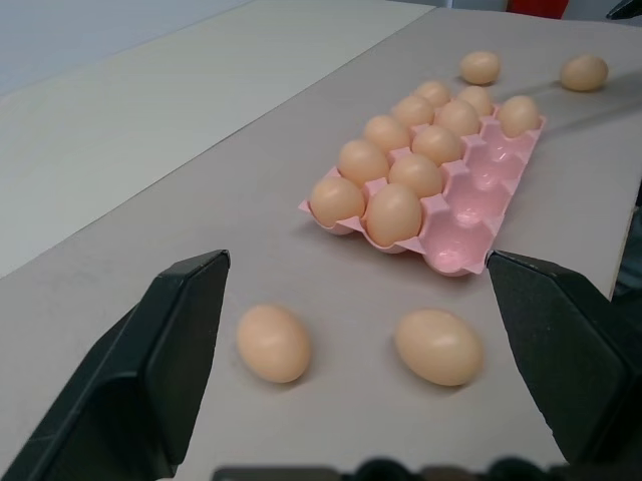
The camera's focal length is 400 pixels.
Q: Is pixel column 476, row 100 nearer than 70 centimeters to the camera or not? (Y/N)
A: Y
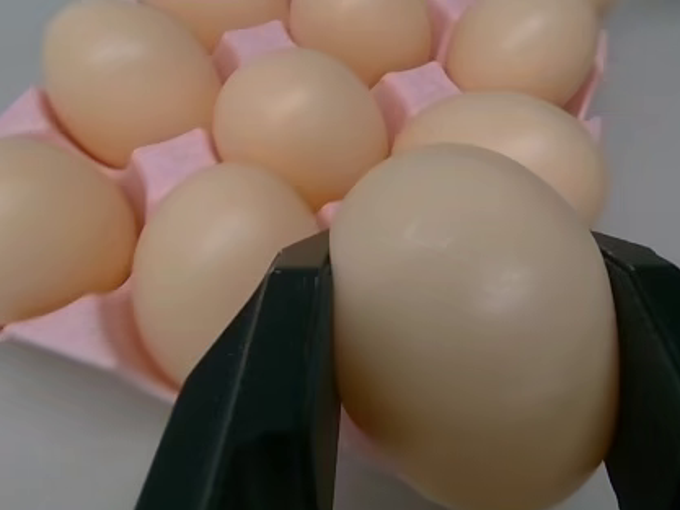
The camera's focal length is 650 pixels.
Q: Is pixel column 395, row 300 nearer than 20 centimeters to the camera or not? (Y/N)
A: Y
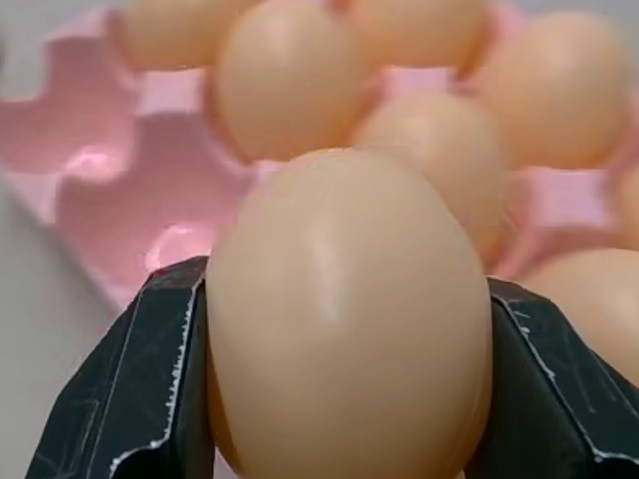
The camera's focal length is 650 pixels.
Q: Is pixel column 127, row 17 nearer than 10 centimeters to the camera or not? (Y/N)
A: N
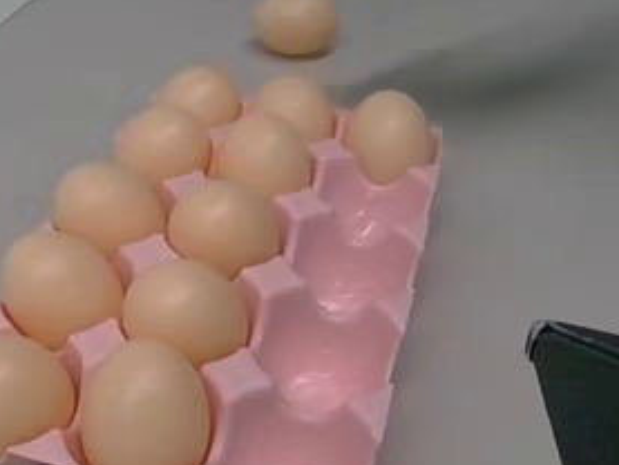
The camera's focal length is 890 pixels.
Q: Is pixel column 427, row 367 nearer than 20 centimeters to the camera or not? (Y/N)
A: N
